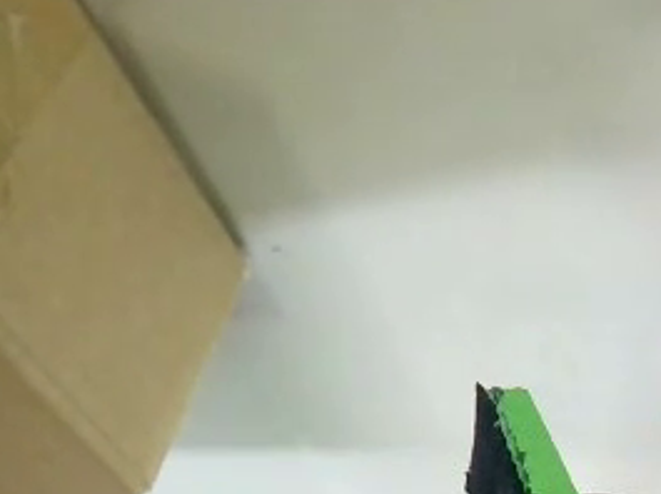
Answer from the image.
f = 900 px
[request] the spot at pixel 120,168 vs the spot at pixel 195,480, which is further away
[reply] spot at pixel 195,480
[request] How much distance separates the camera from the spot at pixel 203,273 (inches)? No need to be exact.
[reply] 11
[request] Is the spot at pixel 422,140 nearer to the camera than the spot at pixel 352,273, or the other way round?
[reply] spot at pixel 422,140
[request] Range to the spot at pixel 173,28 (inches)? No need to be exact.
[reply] 10
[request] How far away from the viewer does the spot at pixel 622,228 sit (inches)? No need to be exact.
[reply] 11
